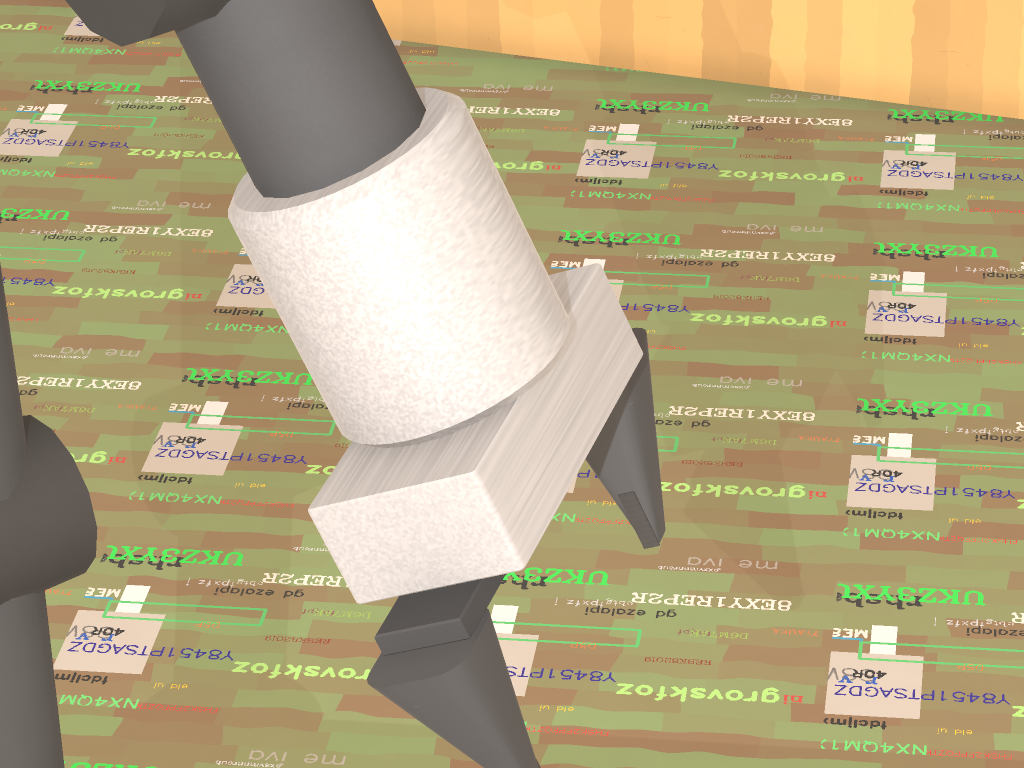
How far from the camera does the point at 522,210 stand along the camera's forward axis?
3.308 meters

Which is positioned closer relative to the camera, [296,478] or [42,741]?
[42,741]

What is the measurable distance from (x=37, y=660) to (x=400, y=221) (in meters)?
0.410

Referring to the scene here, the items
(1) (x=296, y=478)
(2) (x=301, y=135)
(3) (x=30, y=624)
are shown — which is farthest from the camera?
(1) (x=296, y=478)

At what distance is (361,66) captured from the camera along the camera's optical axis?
0.787 metres

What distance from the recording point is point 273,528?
281.5cm

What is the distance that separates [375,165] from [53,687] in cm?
42.8

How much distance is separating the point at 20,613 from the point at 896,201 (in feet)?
7.357

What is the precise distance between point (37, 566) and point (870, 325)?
202.1cm

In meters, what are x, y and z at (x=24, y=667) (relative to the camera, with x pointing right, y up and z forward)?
(-0.163, -0.095, 1.148)

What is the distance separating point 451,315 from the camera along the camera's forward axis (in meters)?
0.798

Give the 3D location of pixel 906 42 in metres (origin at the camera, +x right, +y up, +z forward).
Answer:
(0.397, 0.343, 3.460)

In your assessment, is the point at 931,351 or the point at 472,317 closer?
the point at 472,317

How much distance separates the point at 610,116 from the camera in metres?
3.487

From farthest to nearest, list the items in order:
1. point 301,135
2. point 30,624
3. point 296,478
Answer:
1. point 296,478
2. point 30,624
3. point 301,135

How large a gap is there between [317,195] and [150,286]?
2.420m

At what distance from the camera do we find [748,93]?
3.526 m

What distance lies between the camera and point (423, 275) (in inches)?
31.22

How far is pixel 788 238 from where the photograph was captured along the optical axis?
324.1cm

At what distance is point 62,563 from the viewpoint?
1135mm

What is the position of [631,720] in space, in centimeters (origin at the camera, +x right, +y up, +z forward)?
(8.9, -25.1, 256.5)

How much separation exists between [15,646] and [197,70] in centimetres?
39.4
